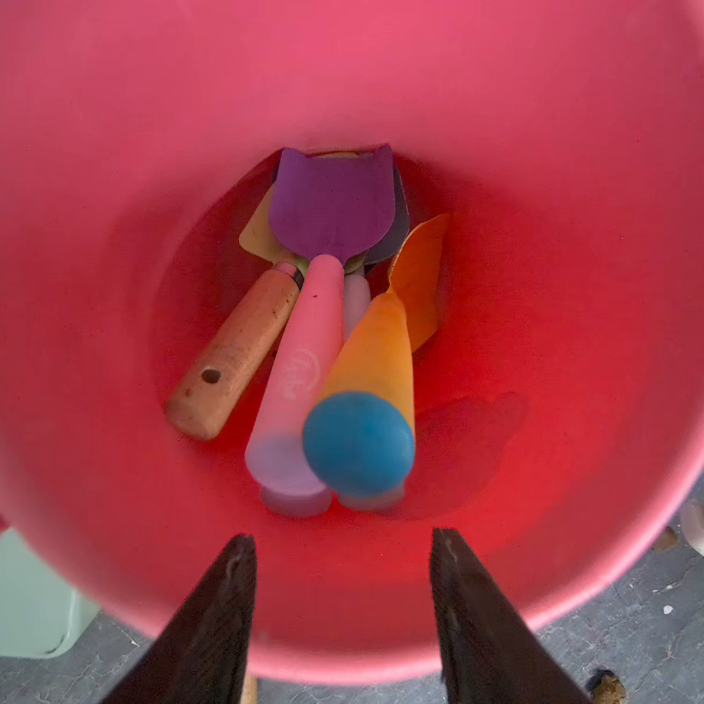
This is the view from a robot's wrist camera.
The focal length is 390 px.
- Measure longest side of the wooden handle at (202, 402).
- 8.1 centimetres.
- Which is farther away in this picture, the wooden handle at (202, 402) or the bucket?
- The wooden handle.
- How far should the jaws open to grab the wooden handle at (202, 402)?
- 2.1 centimetres.
